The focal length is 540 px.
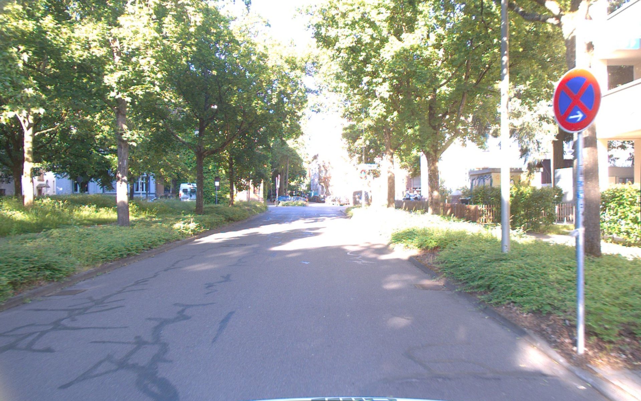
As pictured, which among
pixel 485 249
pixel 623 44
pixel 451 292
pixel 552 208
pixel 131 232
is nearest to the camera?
pixel 623 44

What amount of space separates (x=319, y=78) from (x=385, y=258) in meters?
14.5

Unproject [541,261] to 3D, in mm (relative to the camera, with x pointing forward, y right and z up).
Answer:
(7702, 3079, -875)

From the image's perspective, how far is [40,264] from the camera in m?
9.47

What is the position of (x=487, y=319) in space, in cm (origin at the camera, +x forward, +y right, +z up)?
(689, 207, -149)

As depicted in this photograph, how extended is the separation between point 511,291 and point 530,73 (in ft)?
33.6

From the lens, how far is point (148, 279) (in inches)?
417

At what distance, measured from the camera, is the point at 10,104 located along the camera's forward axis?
42.8 ft

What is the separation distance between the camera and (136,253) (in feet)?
45.8

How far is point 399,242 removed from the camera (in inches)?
647

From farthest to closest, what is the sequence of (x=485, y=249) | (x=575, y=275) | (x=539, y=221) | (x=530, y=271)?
(x=539, y=221), (x=485, y=249), (x=530, y=271), (x=575, y=275)

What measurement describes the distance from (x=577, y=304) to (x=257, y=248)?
11817mm

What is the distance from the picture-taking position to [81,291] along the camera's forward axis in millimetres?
9651

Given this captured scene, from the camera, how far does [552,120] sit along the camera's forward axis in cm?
3069

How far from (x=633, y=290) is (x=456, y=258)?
4.35 metres

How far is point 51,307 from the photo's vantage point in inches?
322

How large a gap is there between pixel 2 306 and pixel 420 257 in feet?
28.6

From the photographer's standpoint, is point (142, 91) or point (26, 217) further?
point (26, 217)

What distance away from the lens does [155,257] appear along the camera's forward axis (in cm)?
1476

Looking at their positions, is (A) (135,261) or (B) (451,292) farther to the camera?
(A) (135,261)

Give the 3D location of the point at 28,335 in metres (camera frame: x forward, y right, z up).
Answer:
(6.42, -3.54, -1.56)

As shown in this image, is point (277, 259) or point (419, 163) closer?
point (277, 259)

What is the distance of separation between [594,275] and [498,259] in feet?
7.14
